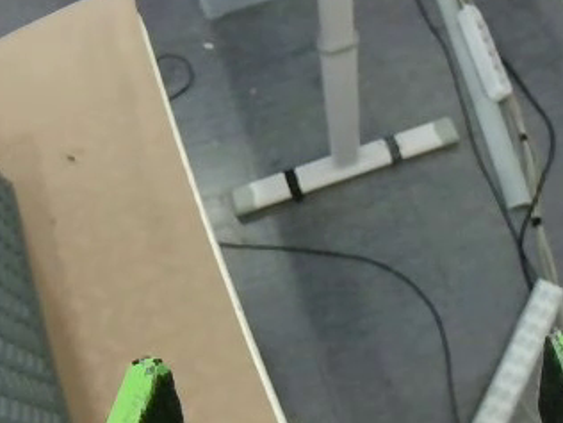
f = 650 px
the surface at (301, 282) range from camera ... 51.5in.
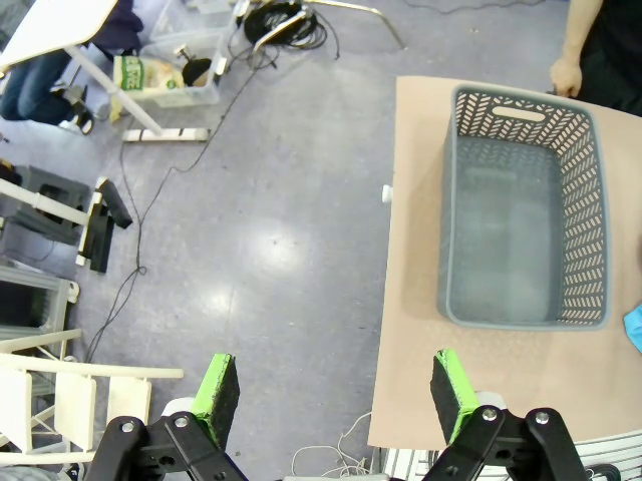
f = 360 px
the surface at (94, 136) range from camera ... 69.2in.
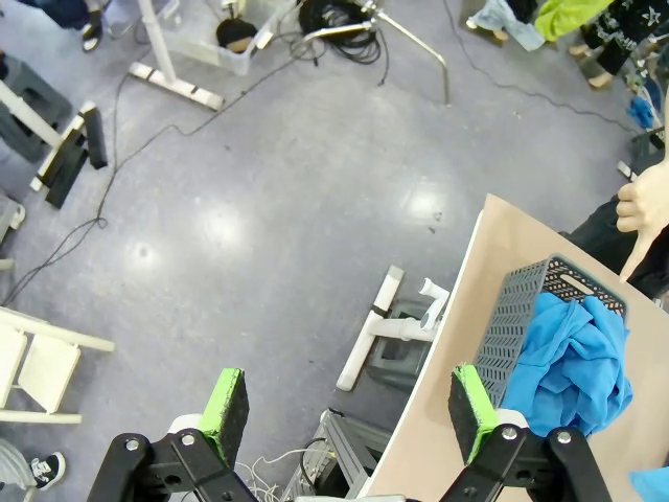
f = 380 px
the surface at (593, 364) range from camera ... 15.2in.
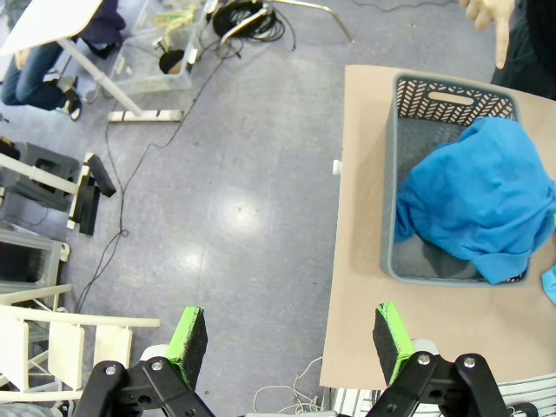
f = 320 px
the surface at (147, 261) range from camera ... 58.1in.
